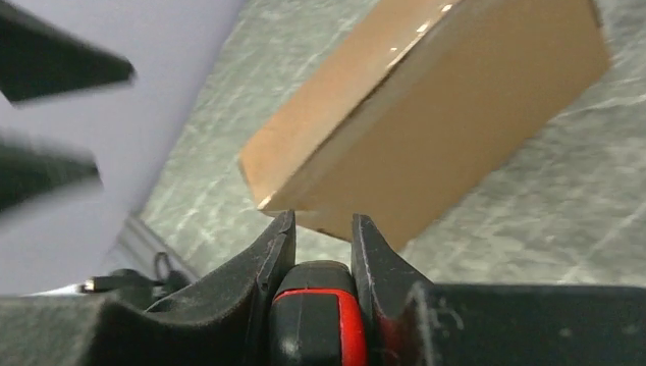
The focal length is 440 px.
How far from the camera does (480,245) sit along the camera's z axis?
1.267ft

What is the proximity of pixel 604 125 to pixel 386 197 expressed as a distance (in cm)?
18.9

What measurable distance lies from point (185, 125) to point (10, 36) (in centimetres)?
53.1

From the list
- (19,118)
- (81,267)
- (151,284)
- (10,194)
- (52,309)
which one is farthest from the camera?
(81,267)

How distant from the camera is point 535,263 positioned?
0.352 m

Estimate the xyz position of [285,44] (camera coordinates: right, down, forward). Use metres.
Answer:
(-0.055, -0.208, 0.662)

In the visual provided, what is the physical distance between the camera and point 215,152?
2.274 feet

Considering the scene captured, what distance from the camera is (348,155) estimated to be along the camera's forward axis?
299 mm

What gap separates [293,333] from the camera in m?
0.079

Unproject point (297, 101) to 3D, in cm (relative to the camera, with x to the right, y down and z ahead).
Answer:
(-1.8, -5.8, 31.4)

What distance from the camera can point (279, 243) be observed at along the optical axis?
4.49 inches

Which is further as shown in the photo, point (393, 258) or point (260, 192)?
point (260, 192)

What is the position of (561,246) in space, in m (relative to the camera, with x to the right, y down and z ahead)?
(0.191, 0.050, 0.344)

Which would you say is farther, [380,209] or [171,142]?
[171,142]

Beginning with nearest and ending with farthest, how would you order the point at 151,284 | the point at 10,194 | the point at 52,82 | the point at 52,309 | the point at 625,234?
1. the point at 52,309
2. the point at 10,194
3. the point at 52,82
4. the point at 625,234
5. the point at 151,284

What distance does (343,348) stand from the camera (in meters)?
0.076

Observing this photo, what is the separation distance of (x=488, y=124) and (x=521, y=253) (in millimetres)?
112

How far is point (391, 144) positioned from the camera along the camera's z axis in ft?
1.013

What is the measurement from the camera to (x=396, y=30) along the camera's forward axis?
10.65 inches

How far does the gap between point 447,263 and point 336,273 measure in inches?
12.58

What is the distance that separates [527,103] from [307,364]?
0.329 m

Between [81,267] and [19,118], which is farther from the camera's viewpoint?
[81,267]

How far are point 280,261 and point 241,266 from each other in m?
0.014
